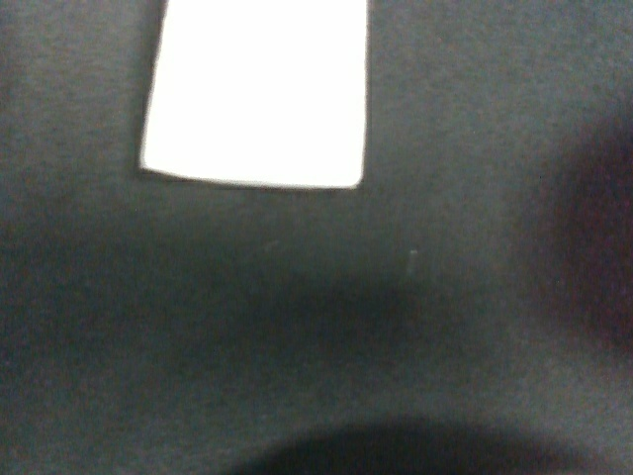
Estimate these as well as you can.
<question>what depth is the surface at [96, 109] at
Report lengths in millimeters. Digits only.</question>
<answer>173</answer>
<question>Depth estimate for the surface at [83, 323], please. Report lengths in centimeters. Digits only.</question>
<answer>17.4</answer>
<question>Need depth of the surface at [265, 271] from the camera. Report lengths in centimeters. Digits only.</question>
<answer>17.3</answer>
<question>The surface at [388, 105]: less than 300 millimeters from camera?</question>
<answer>yes</answer>
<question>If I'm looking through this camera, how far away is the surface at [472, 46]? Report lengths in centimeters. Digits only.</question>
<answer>17.2</answer>
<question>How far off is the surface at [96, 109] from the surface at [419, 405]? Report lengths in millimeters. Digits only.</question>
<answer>125</answer>
